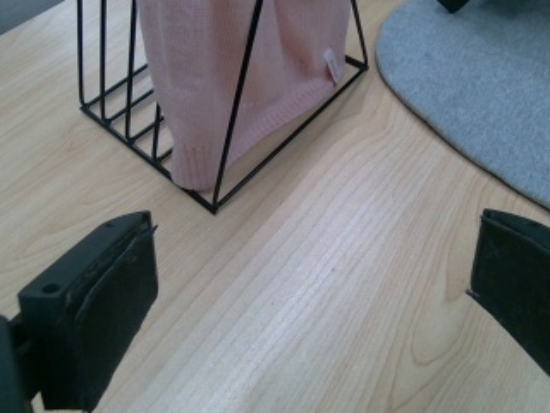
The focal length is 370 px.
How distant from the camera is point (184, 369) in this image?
20.3cm

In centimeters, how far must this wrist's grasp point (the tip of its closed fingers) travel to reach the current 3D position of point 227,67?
12.0

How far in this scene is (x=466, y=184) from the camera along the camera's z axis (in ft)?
0.857

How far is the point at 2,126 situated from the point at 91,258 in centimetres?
31.0

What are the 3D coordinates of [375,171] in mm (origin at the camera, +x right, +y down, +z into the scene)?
(73, -26, 270)

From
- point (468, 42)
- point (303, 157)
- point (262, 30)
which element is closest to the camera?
point (262, 30)

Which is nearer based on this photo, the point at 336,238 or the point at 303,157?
the point at 336,238

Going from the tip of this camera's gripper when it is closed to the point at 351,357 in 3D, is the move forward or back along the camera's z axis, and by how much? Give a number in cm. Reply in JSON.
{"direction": "forward", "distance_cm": 9.0}

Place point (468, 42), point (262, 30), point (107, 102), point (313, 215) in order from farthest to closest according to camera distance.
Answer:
point (468, 42), point (107, 102), point (313, 215), point (262, 30)

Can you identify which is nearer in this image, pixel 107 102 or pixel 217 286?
pixel 217 286

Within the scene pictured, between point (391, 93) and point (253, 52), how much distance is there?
0.150 meters

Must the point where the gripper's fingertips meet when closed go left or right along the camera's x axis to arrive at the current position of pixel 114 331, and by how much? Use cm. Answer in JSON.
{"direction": "left", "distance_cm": 4.2}

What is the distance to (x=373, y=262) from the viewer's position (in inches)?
9.16

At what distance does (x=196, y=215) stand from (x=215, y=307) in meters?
0.065

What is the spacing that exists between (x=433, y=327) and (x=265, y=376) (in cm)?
9.8

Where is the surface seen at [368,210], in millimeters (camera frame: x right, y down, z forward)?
(63, 3, 252)

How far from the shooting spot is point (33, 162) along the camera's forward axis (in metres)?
0.283

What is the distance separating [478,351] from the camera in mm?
203

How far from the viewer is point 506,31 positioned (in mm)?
344

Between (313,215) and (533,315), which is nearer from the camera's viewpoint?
(533,315)

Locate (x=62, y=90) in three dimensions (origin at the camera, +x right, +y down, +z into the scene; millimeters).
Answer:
(-187, -102, 326)

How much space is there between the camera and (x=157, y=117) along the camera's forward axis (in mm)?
260

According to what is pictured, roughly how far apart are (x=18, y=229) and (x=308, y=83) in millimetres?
236

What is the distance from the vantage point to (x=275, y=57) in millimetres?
233

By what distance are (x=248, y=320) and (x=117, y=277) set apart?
0.150 metres

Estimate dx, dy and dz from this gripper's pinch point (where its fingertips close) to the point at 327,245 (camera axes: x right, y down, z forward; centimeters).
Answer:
(2.4, 1.7, 12.6)

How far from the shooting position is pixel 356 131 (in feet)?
0.953
